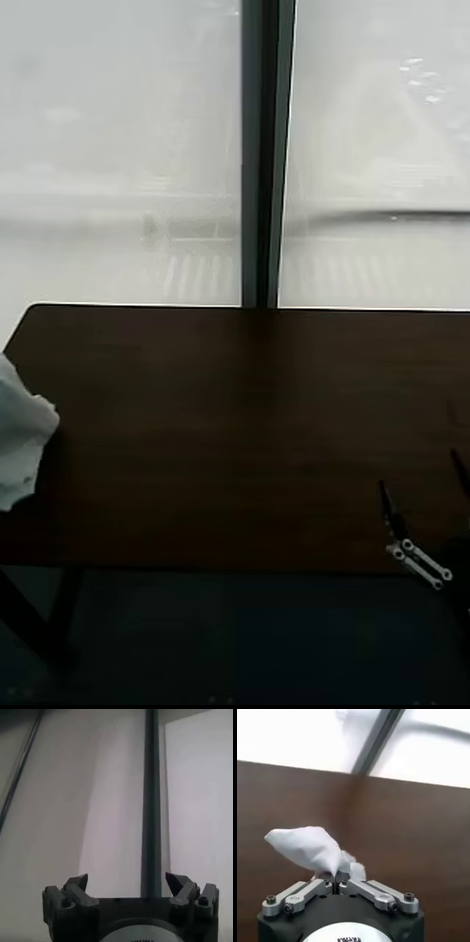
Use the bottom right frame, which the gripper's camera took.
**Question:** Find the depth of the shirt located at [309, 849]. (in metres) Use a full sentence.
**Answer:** The range from the camera to the shirt located at [309, 849] is 0.238 metres.

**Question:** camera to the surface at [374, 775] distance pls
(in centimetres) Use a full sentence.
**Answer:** Seen from the camera, the surface at [374, 775] lies at a depth of 102.6 centimetres.

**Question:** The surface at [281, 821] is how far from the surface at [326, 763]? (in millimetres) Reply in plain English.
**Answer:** Straight-line distance, the surface at [326, 763] to the surface at [281, 821]: 451 millimetres.

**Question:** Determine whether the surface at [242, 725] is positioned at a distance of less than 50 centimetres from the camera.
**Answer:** no

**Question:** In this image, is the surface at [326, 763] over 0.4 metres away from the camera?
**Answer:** yes

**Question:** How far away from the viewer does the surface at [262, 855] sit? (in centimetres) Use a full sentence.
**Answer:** From where the picture was taken, the surface at [262, 855] is about 42.0 centimetres away.

